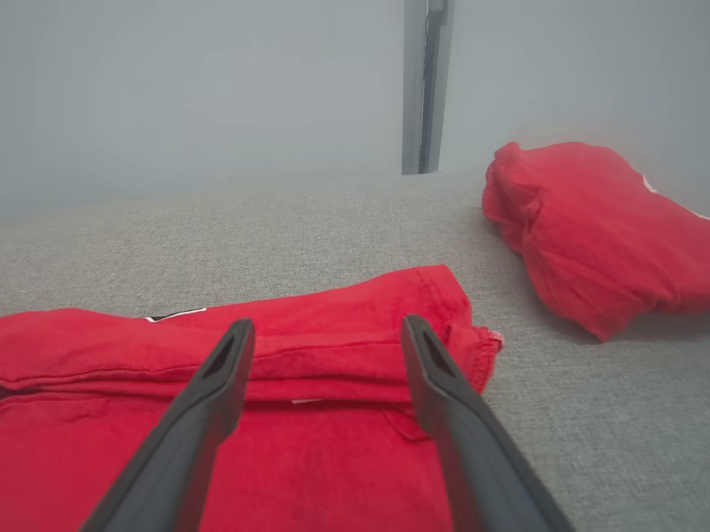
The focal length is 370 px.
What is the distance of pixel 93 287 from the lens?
0.257m

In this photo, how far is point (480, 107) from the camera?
2.144 feet

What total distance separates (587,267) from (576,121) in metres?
0.616

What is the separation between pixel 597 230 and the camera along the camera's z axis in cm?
19.1

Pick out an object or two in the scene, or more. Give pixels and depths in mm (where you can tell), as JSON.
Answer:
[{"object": "hem", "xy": [441, 333]}, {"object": "metal post", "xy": [430, 82], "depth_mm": 625}]

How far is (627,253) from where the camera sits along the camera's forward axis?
184mm

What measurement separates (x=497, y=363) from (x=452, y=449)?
0.130 metres

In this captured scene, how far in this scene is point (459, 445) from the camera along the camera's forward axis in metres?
0.068

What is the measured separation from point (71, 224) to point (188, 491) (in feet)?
1.277

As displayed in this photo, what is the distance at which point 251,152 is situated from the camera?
0.655 m

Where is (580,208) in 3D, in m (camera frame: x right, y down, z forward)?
(0.116, -0.029, 0.200)

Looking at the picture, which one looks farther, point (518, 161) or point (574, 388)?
point (518, 161)

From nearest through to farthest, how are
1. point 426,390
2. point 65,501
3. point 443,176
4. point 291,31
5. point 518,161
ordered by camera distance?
point 426,390
point 65,501
point 518,161
point 443,176
point 291,31

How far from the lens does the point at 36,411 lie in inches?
6.21

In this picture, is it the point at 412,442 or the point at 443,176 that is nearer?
the point at 412,442

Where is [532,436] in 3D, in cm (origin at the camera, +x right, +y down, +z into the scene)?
(7.7, 7.5, 16.0)

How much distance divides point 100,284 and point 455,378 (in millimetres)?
280

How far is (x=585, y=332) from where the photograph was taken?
0.674ft
